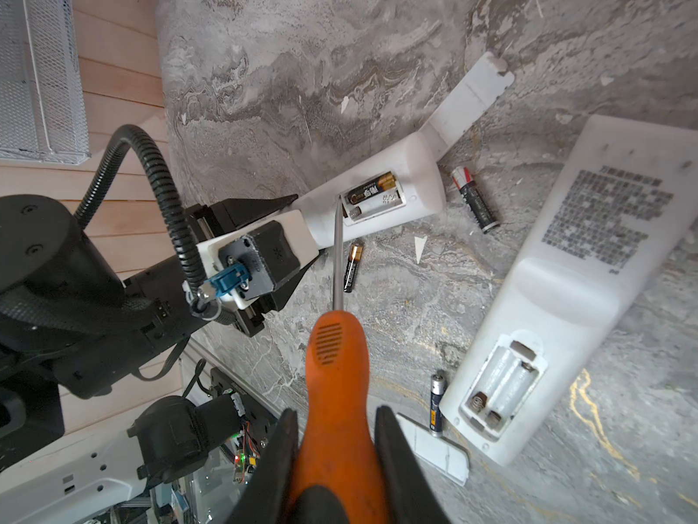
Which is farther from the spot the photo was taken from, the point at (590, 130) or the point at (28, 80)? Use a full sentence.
When the point at (590, 130) and the point at (28, 80) are compared by camera distance, the farther is the point at (28, 80).

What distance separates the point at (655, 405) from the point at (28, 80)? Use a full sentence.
The distance from the point at (655, 405) to the point at (28, 80) is 77.6 centimeters.

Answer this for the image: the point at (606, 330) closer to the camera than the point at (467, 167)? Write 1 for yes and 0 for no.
1

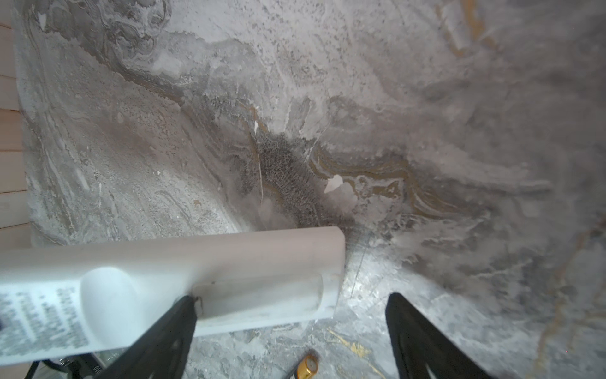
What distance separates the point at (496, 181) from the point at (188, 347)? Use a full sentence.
The distance from the point at (496, 181) to the point at (188, 347) is 14.7 centimeters.

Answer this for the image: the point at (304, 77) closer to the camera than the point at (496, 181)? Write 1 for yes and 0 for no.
0

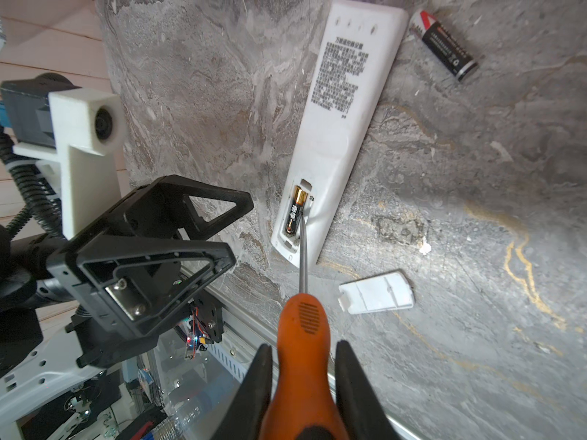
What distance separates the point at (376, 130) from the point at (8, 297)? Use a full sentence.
The distance from the point at (376, 130) to the point at (8, 297) is 28.5 centimeters.

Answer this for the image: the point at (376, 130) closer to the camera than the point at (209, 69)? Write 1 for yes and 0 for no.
1

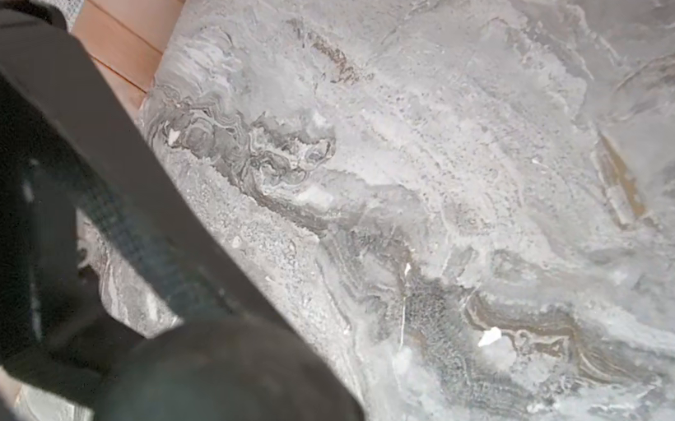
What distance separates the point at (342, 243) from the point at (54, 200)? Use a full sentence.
The distance from the point at (342, 243) to the point at (54, 200) is 30.9 centimeters.

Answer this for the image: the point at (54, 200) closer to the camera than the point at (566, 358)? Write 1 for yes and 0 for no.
1

